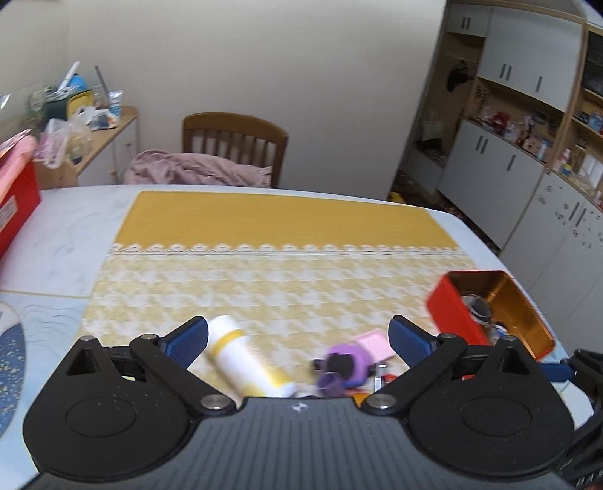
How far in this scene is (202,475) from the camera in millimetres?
37

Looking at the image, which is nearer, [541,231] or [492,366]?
[492,366]

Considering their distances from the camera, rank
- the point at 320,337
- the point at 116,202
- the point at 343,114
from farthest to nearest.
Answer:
the point at 343,114 → the point at 116,202 → the point at 320,337

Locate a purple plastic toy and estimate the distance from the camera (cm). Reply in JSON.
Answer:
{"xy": [345, 364], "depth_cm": 25.4}

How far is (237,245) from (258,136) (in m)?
0.722

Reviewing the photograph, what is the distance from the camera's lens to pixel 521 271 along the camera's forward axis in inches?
66.01

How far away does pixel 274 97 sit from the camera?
1046 mm

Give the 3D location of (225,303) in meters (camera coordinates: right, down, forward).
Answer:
(-0.092, 0.066, 0.341)

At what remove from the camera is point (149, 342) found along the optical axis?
8.6 centimetres

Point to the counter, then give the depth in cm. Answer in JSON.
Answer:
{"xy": [56, 241], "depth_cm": 34.9}

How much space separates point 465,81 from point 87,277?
11.368 feet

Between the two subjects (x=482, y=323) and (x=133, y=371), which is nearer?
(x=133, y=371)

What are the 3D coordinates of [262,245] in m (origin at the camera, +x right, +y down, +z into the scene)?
(-0.057, -0.009, 0.443)

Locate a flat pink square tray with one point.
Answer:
[373,345]

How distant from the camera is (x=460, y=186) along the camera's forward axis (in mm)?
2292

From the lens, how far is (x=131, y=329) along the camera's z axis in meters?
0.277

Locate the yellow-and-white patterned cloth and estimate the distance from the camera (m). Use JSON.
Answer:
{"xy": [263, 279], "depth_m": 0.388}

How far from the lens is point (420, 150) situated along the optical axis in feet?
9.357

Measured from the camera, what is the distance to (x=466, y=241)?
0.613m

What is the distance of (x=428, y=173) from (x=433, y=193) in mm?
238

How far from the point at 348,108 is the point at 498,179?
1600mm
